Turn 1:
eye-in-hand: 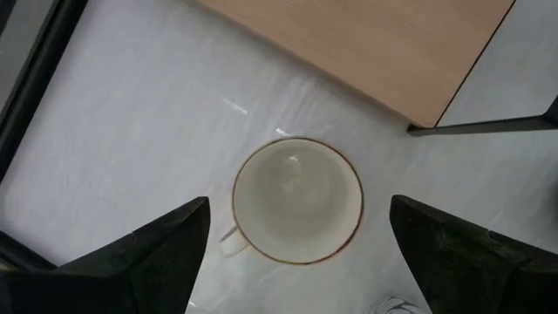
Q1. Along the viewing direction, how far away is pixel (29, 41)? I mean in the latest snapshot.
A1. 33.2 cm or so.

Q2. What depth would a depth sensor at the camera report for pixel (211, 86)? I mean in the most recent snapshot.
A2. That's 33.1 cm.

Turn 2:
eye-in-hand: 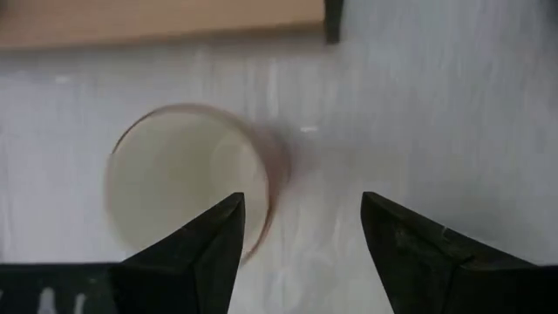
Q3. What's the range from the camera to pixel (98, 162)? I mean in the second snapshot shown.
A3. Its depth is about 29.8 cm.

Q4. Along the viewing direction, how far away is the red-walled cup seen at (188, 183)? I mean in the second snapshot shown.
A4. I'd estimate 15.5 cm.

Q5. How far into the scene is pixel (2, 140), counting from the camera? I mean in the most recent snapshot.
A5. Approximately 31.5 cm.

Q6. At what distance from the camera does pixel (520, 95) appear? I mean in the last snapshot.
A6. Depth: 22.5 cm.

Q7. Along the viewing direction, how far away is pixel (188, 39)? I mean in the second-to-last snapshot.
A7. Maybe 33.0 cm.

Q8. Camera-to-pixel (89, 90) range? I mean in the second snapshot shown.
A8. Pixel (89, 90) sits about 29.1 cm away.

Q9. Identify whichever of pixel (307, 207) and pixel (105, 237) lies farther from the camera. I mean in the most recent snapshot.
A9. Farther: pixel (105, 237)

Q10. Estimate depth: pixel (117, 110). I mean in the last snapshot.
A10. 28.8 cm.

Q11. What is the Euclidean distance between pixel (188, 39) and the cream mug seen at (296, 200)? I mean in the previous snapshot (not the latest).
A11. It comes to 24.3 cm.

